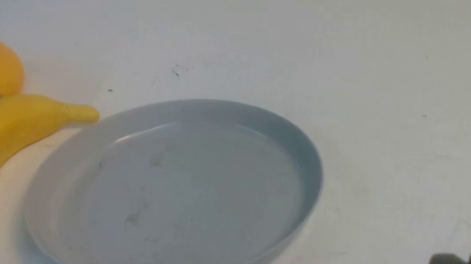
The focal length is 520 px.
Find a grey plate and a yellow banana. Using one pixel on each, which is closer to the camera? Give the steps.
Grey plate: pixel (171, 198), depth ≈ 33.6 cm
Yellow banana: pixel (24, 119), depth ≈ 37.0 cm
Compare the depths: 33.6 < 37.0
Closer to the camera: grey plate
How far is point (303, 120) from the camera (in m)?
0.406
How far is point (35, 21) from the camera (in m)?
0.546
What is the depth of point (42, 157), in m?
0.375
